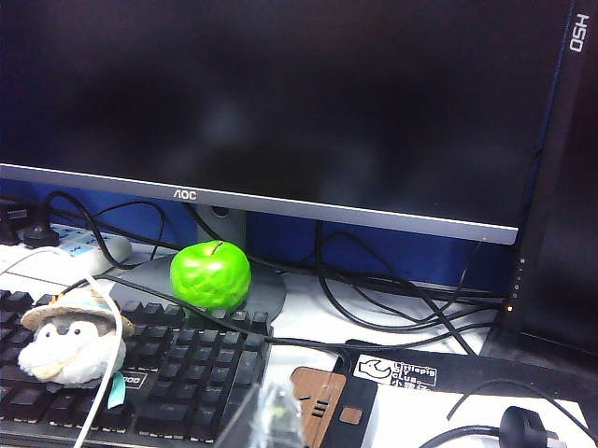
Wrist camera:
Q: Do you see an apple anywhere? (Y/N)
A: Y.
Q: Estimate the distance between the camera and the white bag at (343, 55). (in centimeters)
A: White bag not found.
Q: Tell me the distance from the camera to the keyboard at (187, 365). (in centimeters)
A: 33.7 centimeters.
Q: Find the distance between the surface at (318, 293) and the camera. (in centimeters)
A: 53.3 centimeters.
